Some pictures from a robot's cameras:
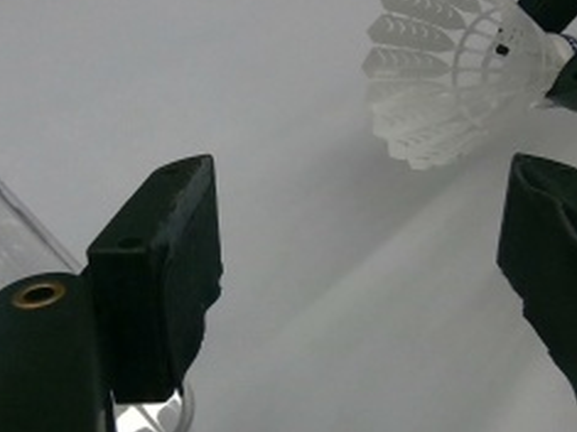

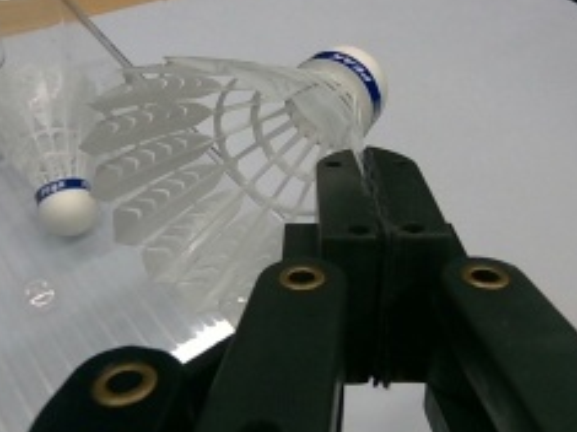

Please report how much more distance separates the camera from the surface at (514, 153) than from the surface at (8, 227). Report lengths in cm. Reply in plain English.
I'd say 9.7 cm.
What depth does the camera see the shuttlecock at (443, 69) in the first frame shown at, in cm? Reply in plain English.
It's about 17.7 cm away.
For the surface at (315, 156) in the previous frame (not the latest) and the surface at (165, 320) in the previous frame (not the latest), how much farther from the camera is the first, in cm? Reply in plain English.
About 19.5 cm further away.
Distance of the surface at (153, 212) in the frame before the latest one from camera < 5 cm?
no
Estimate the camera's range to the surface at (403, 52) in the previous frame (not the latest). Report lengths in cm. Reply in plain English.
The camera is 17.7 cm from the surface at (403, 52) in the previous frame (not the latest).
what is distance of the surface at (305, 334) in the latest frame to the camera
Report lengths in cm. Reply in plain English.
That's 6.6 cm.
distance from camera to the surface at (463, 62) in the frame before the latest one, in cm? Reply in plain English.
Depth: 17.5 cm.
